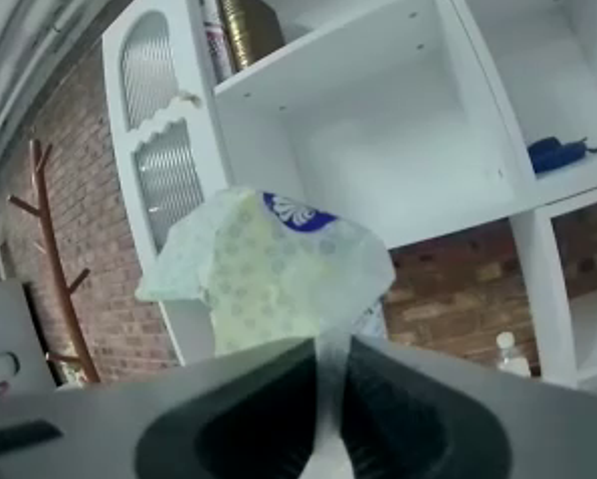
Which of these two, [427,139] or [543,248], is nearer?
[543,248]

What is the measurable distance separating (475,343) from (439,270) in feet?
0.671

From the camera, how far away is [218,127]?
47.6 cm

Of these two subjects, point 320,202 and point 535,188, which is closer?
point 535,188

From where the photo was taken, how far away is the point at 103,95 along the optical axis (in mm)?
1117

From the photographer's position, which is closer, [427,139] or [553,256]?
[553,256]

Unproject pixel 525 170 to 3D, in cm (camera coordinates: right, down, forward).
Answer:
(27.0, -7.5, 29.8)

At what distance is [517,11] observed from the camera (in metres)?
0.363

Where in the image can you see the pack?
(270, 268)

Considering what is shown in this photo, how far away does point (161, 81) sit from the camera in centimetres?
51.2

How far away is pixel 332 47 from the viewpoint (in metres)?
0.412

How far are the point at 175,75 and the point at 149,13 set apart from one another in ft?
0.642

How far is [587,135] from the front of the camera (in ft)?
1.339

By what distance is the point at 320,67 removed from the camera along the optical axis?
0.467 meters

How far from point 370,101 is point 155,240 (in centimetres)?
53.0

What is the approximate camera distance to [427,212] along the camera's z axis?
0.580 m

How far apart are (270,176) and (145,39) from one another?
1.314 ft

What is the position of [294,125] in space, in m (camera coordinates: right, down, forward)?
(-0.012, -0.263, 0.672)
